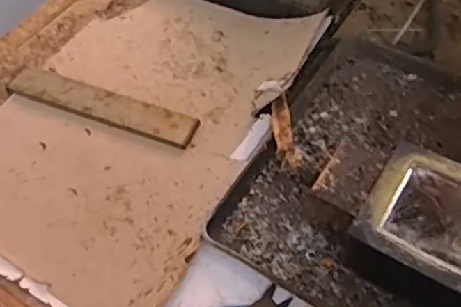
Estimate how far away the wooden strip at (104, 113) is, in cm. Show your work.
Endpoints: (14, 77), (193, 135)
Real size ≈ 27.6 cm
Size in pixels = √((193 − 14)² + (135 − 77)²) = 188 px
Focal length ≈ 550 px
Depth = focal length × real size / size in pixels = 550 × 27.6 / 188 = 80.7 cm
